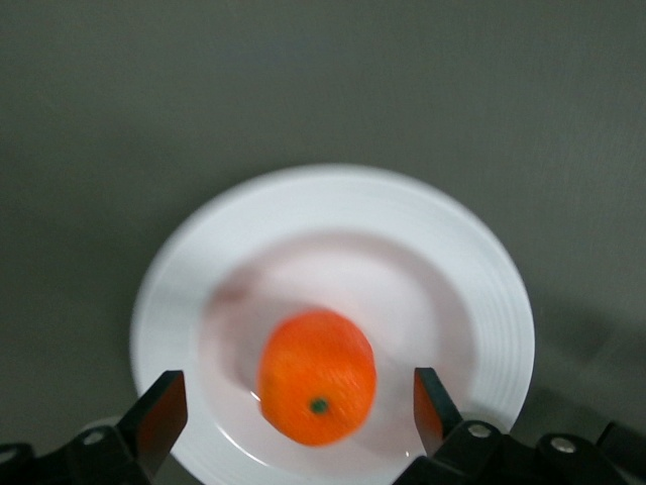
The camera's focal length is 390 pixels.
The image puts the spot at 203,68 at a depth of 8.1 inches.
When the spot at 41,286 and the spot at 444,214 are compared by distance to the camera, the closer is the spot at 444,214.
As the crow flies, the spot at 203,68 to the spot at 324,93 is 2.6 inches.
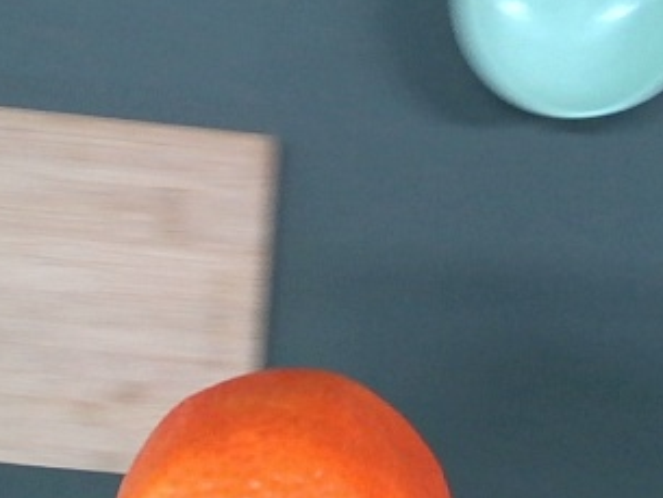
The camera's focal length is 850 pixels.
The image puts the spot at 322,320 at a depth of 21.7 inches.
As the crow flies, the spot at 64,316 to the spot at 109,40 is 6.8 inches.
